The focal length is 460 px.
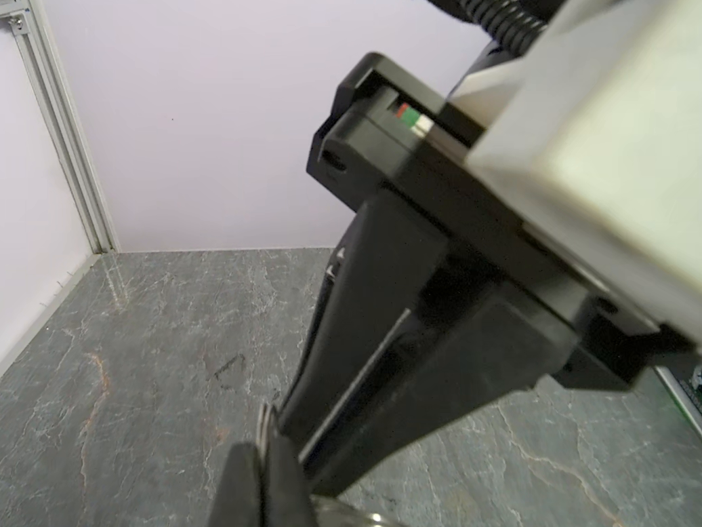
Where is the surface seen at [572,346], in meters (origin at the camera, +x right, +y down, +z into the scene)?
(0.045, 0.016, 0.114)

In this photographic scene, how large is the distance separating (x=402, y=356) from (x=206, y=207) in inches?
26.04

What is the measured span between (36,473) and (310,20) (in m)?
0.575

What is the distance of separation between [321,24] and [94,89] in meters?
0.359

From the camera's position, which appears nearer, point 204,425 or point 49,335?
point 204,425

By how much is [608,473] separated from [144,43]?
679 mm

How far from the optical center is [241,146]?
66.7 cm

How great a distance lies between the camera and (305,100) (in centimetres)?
63.2

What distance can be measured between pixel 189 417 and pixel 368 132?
427mm

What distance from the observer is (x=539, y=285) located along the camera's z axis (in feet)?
0.372

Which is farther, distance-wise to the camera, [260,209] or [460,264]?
[260,209]

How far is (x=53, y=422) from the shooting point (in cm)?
45.2

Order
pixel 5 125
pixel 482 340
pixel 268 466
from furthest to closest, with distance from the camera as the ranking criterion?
pixel 5 125, pixel 482 340, pixel 268 466

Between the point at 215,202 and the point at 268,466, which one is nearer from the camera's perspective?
the point at 268,466

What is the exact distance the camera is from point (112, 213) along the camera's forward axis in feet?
2.403

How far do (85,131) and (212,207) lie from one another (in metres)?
0.240

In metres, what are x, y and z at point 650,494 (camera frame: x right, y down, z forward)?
(0.213, 0.157, 0.419)

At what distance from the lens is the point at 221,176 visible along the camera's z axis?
692 millimetres

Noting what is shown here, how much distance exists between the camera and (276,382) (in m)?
0.497

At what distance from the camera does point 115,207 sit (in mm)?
726

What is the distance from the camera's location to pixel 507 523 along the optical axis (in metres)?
0.396

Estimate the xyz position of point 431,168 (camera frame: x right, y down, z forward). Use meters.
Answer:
(0.018, -0.021, 0.113)

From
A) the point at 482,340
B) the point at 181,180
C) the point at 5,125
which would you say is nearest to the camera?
the point at 482,340
